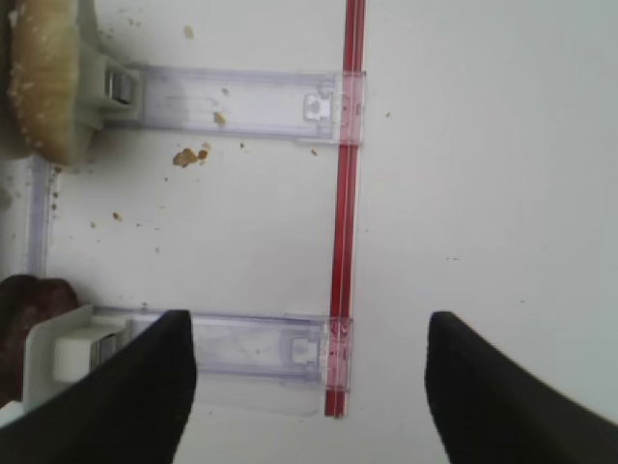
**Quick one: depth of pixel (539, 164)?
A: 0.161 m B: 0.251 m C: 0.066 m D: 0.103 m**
B

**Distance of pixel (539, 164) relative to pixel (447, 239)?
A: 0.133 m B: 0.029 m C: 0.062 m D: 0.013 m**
C

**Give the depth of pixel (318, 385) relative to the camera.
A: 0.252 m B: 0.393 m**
A

